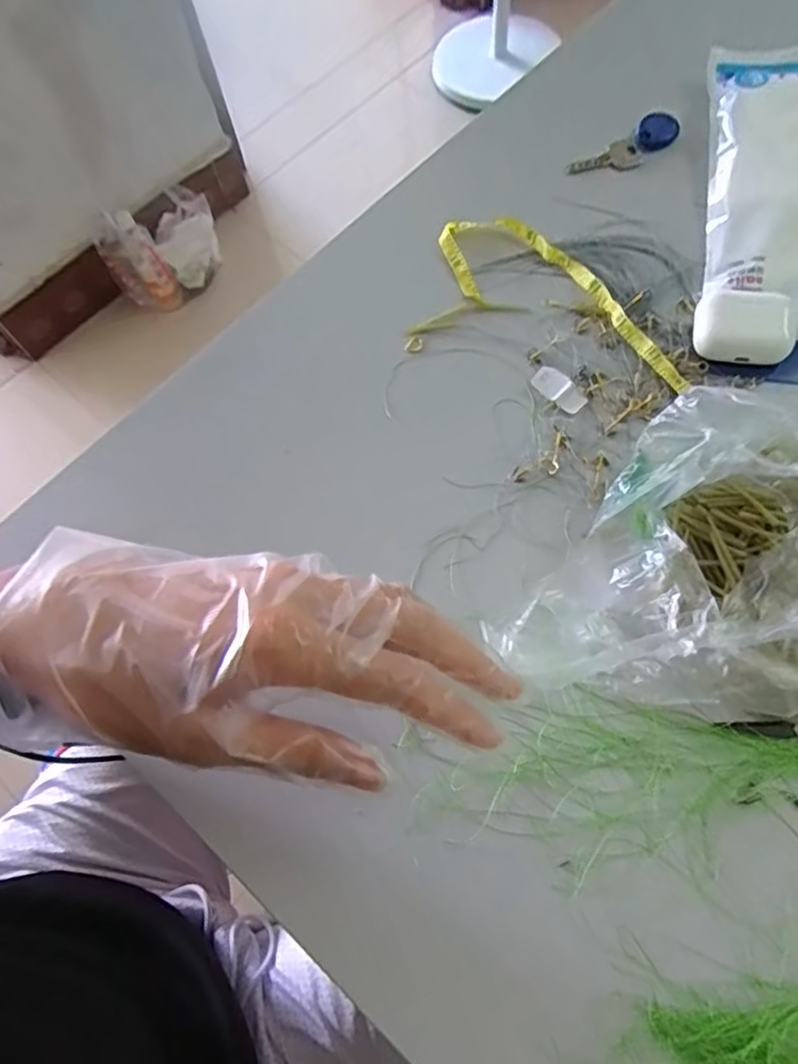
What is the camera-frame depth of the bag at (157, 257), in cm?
116.5
